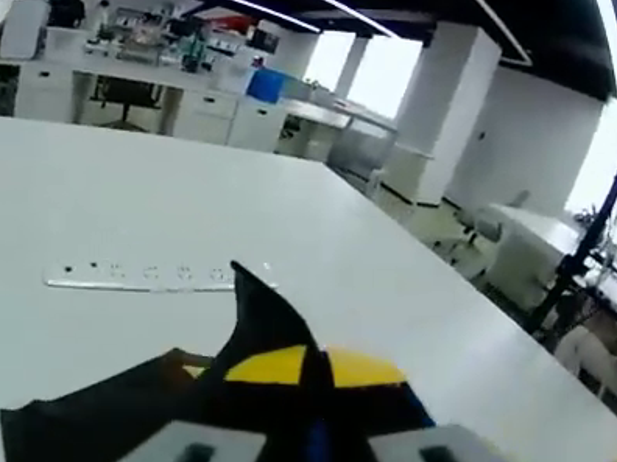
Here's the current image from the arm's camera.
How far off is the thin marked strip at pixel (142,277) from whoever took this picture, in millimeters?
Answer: 352 millimeters
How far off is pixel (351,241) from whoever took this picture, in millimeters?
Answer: 640 millimeters
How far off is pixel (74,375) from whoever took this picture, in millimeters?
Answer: 207 millimeters
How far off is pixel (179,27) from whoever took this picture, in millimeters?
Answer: 4830 millimeters
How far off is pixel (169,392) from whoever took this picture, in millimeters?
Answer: 237 millimeters
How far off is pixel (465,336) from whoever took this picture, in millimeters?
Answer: 466 millimeters
